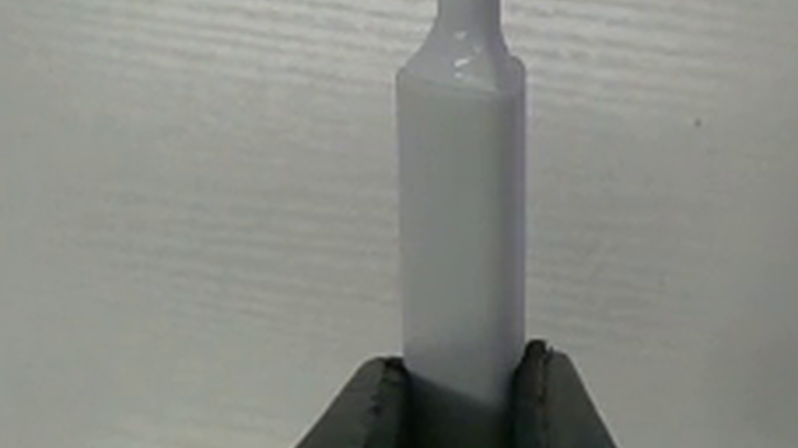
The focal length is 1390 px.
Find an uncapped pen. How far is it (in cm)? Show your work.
Position in the image: (463, 148)
Edge pixels: (404, 334), (523, 334)
Size in the image = 523 - 404 = 119 px
Physical size ≈ 1.2 cm
Distance = focal length * physical size / size in the image = 1390 * 1.2 / 119 = 14.0 cm
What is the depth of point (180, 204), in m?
0.28
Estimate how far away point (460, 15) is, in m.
0.13
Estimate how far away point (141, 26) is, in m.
0.28
